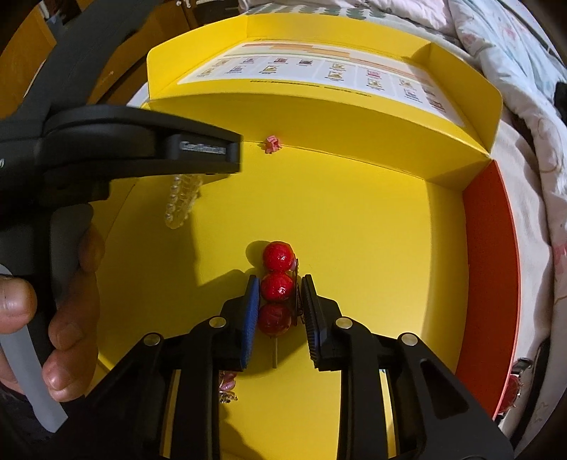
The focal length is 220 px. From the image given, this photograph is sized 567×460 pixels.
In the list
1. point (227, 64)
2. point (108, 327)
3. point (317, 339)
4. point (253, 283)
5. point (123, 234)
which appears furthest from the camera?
point (227, 64)

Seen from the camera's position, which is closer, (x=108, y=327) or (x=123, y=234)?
(x=108, y=327)

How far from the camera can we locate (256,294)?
0.104 metres

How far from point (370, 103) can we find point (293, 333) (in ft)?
0.537

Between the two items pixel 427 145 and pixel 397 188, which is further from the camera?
pixel 397 188

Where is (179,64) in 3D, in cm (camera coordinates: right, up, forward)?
(-11.4, 18.4, 17.7)

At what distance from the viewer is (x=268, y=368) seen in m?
0.111

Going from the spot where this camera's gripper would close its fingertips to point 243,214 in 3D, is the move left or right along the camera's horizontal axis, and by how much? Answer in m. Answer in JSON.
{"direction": "left", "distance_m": 0.028}

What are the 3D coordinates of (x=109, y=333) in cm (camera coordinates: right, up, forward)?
(-14.3, -8.9, 12.6)

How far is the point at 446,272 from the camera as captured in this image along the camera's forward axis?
0.124 metres

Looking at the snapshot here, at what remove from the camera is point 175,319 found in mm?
129

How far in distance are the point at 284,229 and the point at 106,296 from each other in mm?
165

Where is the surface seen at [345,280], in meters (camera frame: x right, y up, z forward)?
(0.041, -0.033, 0.131)

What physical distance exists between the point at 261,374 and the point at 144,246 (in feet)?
0.434

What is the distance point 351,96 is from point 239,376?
0.205m

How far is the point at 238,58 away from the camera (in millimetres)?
199

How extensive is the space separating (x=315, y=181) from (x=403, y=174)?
78 millimetres

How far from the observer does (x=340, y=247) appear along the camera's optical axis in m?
0.140

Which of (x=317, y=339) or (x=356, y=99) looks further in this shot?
(x=356, y=99)

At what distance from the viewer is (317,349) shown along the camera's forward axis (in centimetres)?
6.7

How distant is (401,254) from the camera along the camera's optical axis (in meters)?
0.134

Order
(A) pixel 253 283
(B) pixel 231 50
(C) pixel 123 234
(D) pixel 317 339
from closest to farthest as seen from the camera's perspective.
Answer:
(D) pixel 317 339, (A) pixel 253 283, (C) pixel 123 234, (B) pixel 231 50

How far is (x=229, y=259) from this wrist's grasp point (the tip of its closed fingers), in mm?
41

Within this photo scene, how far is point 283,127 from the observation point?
0.167 metres

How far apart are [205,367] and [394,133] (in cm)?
17.5

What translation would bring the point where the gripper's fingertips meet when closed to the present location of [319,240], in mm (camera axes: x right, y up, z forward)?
(25, 28, 15)

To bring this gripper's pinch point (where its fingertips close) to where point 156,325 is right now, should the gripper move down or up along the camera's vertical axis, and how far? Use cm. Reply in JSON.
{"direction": "down", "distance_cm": 3.4}
